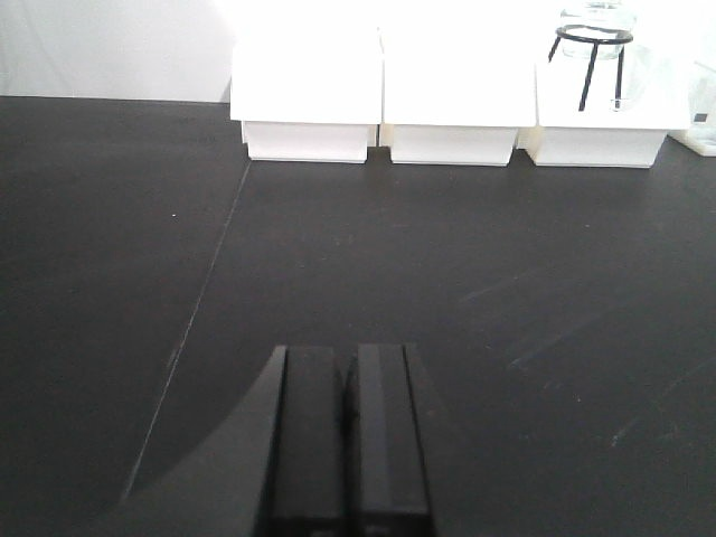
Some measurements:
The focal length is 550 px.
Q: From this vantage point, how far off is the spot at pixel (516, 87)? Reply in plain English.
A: Depth: 0.577 meters.
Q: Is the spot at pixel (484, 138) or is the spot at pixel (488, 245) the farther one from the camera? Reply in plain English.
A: The spot at pixel (484, 138) is further away.
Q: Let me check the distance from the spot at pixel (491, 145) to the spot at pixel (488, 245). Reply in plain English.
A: That's roughly 0.177 meters.
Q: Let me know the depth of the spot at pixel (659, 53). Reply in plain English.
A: Estimated at 0.610 meters.
